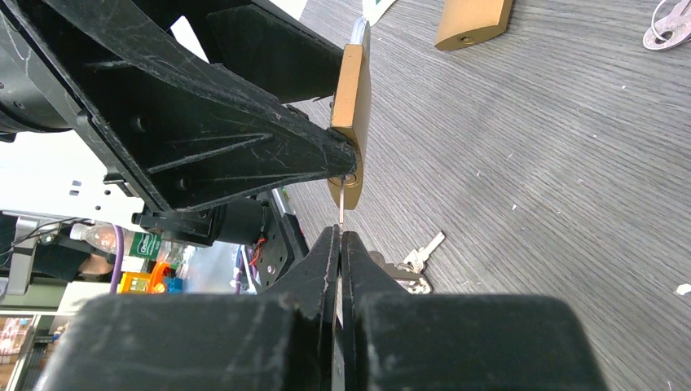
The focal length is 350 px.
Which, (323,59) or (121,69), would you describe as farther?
(323,59)

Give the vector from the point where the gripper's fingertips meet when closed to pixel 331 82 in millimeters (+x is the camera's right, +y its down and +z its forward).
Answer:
(-5, -75, 30)

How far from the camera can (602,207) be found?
6.60 inches

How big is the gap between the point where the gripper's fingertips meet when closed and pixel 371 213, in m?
0.161

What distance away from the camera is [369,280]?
0.290ft

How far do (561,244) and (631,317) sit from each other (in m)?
0.042

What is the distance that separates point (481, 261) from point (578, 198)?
0.064 meters

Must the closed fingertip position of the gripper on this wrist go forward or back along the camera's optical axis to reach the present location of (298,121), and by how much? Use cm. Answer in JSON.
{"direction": "back", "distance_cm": 2.0}

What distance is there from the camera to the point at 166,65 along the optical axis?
4.20 inches

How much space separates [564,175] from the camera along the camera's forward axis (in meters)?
0.185

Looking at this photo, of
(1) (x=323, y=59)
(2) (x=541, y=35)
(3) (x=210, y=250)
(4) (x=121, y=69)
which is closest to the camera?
(4) (x=121, y=69)

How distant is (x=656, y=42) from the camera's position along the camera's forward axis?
0.536ft

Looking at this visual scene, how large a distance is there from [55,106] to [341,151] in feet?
0.333

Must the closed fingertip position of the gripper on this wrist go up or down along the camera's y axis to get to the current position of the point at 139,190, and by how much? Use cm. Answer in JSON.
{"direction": "up", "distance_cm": 1.9}

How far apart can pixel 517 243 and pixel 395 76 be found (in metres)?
0.194

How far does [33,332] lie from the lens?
3.054 metres

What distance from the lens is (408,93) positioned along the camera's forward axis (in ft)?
1.000

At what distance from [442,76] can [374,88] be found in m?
0.088

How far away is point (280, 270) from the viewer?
404 millimetres

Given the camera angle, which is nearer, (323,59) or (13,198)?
(323,59)

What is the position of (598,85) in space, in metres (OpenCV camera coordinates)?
(0.130, -0.057, 0.181)

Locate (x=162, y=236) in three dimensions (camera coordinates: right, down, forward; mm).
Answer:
(-204, 44, 387)

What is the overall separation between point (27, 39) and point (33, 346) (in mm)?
4130

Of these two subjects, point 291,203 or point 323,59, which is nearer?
point 323,59

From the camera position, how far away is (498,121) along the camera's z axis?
0.740 ft

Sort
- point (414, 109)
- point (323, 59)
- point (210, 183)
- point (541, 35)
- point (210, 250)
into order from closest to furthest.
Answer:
point (210, 183), point (323, 59), point (541, 35), point (414, 109), point (210, 250)

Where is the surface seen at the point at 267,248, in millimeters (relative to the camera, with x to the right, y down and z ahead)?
(-101, 65, 443)
